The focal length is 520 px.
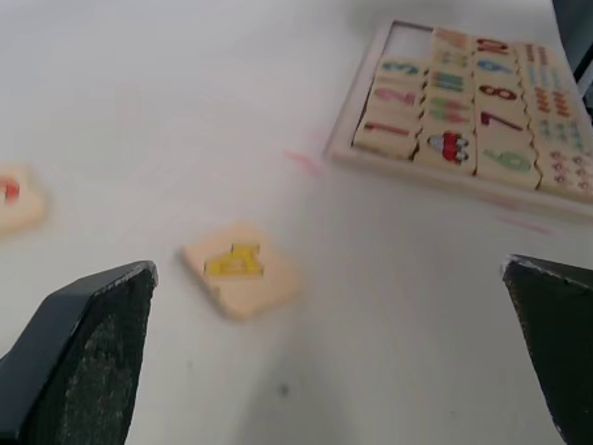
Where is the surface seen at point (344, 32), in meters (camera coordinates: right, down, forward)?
(0.033, -0.132, 0.357)

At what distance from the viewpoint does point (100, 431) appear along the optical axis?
73 mm

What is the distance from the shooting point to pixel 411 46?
0.336 meters

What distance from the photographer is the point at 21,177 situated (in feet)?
0.638

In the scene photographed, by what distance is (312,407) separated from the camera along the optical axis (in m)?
0.138

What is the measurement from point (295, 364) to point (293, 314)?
1.8cm

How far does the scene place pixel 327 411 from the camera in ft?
0.450

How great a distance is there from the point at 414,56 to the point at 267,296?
21.7 centimetres

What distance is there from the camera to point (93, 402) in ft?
0.233

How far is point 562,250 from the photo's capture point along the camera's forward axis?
7.90 inches

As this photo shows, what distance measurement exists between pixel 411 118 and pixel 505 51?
0.447 feet

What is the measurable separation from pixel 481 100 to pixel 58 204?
0.219m

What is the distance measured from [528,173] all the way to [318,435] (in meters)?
0.156

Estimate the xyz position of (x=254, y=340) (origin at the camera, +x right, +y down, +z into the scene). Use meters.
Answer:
(-0.012, 0.035, 0.152)

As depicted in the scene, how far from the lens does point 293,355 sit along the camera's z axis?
0.491ft

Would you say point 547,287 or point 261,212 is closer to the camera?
point 547,287

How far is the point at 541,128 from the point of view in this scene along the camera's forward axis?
26.4 cm

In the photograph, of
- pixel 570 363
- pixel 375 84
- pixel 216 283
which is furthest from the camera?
pixel 375 84

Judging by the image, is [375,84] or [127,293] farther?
[375,84]

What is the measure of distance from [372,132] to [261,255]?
9.5cm

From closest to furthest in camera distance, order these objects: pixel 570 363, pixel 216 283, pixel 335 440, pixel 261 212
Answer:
pixel 570 363 < pixel 335 440 < pixel 216 283 < pixel 261 212

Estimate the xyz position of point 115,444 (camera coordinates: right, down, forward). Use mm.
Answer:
(-28, 35, 79)
